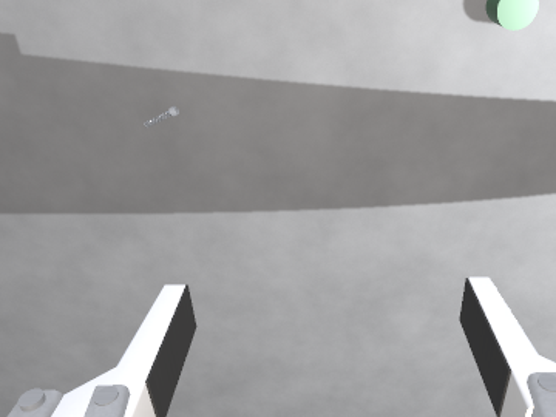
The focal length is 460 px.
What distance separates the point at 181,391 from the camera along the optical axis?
0.613 meters

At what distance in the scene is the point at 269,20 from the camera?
37.3 cm

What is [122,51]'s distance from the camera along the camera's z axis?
400 millimetres

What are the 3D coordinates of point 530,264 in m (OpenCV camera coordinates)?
(0.271, 0.060, 0.462)

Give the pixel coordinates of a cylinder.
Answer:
(511, 5)

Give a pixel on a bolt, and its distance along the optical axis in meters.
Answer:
(162,116), 0.418 meters

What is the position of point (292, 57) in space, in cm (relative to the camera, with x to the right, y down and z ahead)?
(1.3, -12.5, 38.5)

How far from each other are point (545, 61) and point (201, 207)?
33.8cm

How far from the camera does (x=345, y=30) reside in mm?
369

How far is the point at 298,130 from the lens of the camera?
416mm

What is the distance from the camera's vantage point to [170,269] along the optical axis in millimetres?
511

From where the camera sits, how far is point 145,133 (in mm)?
434

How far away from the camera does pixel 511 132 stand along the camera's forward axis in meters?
0.393
